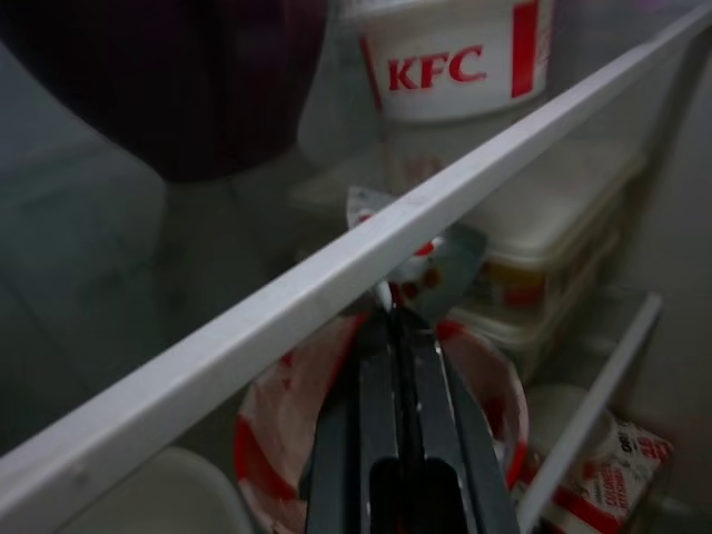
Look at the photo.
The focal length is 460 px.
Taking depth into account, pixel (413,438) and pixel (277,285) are 0.035 meters apart.
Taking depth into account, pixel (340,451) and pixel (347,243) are 0.039 meters apart.
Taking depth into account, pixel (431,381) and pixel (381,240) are 0.028 meters apart.
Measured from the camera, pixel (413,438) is 0.072 meters away.
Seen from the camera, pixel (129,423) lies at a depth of 0.067 meters.
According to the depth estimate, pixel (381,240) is 0.087 meters from the camera.
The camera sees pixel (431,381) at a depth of 0.078 meters.
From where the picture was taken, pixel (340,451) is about 0.068 meters away.
